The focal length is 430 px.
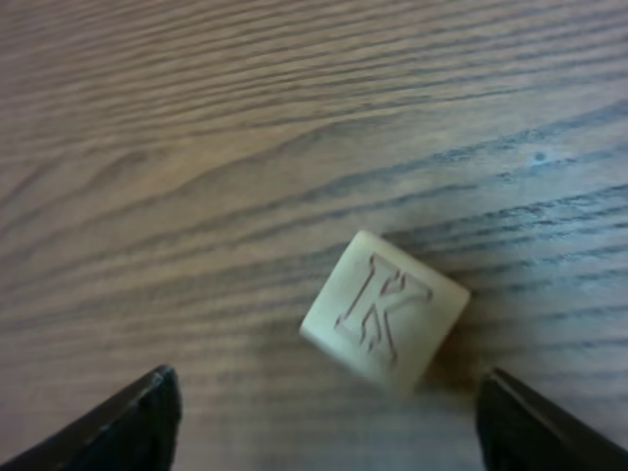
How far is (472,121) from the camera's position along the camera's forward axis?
0.13 meters

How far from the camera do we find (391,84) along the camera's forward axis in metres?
0.14

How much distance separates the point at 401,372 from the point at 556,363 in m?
0.05

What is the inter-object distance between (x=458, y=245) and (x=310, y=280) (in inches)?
1.87

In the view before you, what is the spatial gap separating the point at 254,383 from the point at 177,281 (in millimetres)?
46

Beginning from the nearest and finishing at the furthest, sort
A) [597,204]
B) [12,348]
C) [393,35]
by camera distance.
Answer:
1. [597,204]
2. [393,35]
3. [12,348]

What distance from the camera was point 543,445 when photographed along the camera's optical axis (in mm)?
66

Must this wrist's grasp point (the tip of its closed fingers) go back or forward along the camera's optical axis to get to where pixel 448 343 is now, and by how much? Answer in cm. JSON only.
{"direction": "forward", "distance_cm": 2.7}

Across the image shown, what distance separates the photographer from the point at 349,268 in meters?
0.11

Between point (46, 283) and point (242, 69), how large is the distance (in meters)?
0.12

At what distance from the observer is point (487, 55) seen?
0.13 m

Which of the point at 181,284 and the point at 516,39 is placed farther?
the point at 181,284

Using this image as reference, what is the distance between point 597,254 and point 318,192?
0.271ft

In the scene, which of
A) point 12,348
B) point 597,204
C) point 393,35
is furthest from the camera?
point 12,348

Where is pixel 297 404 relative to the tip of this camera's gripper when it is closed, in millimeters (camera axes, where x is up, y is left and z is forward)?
(-20, 8, 41)

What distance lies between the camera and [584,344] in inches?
4.35

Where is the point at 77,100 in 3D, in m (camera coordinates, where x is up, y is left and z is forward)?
(0.058, 0.101, 0.183)

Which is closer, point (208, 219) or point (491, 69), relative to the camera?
point (491, 69)

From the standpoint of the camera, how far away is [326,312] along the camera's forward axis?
10.5 centimetres

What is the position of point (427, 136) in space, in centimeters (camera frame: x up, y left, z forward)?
(3.1, -3.5, 13.1)

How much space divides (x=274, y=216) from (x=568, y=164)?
0.09 metres

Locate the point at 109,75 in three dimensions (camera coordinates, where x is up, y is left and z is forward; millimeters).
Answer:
(67, 85, 178)

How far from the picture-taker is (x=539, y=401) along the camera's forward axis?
0.07m

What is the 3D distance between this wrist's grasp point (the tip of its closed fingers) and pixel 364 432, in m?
0.04

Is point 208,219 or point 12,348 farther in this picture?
point 12,348

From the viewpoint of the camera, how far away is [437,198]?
12.8 centimetres

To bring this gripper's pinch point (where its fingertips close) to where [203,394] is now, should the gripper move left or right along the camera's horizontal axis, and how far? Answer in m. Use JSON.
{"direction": "left", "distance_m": 0.041}
